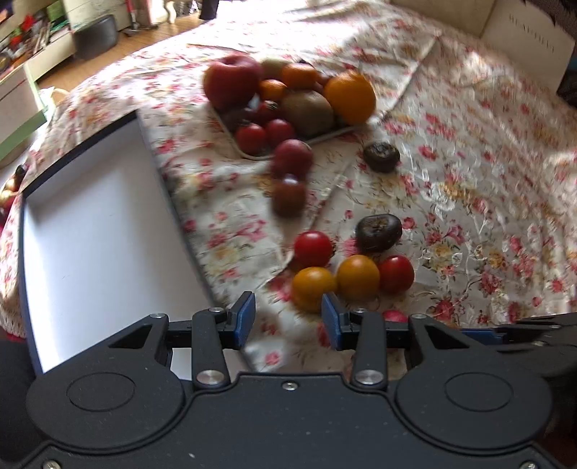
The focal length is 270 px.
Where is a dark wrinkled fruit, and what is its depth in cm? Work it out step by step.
Position in the image: (379, 233)
Endpoints: (354, 237), (402, 232)
Span in the image = sqrt((402 - 354)^2 + (237 - 232)^2) = 48 px
Real span: about 4.3 cm
Depth = focal length * real span / span in the image = 270 * 4.3 / 48 = 24.2 cm
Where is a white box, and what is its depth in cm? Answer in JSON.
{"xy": [90, 235], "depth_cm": 24.3}
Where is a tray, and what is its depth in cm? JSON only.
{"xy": [256, 158], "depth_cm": 27.9}
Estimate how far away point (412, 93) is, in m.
0.374
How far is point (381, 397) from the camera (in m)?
0.053
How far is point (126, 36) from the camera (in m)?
1.504
